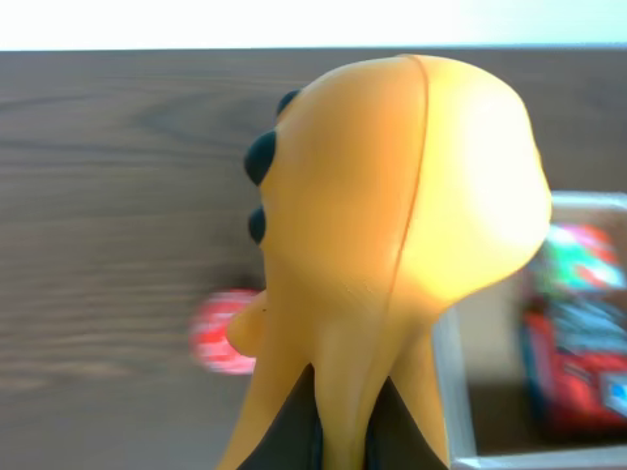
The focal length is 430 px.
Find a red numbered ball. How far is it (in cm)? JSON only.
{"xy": [213, 353], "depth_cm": 31.2}
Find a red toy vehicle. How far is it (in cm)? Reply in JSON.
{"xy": [593, 393], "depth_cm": 31.3}
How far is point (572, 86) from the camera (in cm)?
54.4
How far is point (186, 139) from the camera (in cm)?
43.2
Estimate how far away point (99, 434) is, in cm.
31.5
